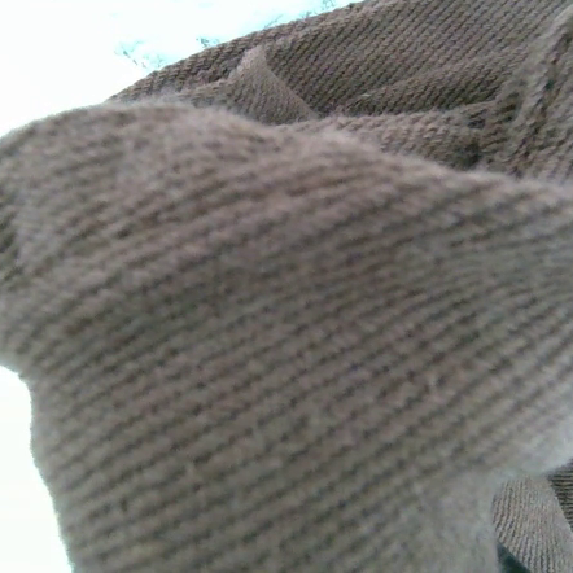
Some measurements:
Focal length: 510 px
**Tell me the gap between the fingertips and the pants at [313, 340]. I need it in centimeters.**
4.8 cm

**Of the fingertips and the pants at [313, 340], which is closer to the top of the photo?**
the pants at [313, 340]

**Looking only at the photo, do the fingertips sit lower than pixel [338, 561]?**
no

